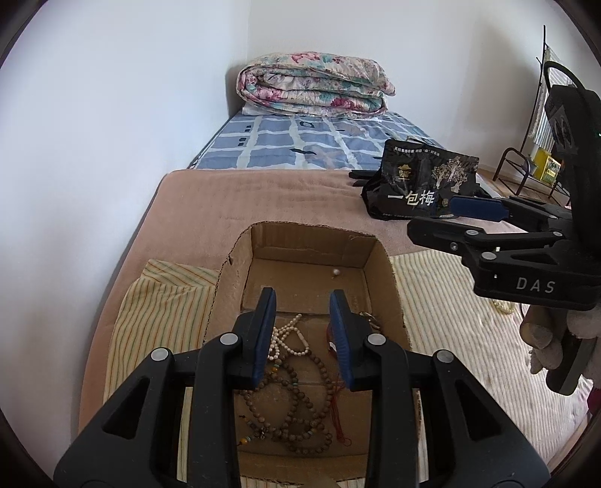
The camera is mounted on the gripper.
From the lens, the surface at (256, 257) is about 304 mm away.
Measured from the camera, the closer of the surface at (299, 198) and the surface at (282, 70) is the surface at (299, 198).
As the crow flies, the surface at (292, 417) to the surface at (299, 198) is 363 mm.
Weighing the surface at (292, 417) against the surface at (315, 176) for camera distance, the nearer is the surface at (292, 417).
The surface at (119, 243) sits 298 mm from the camera.
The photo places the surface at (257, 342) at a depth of 77 mm.
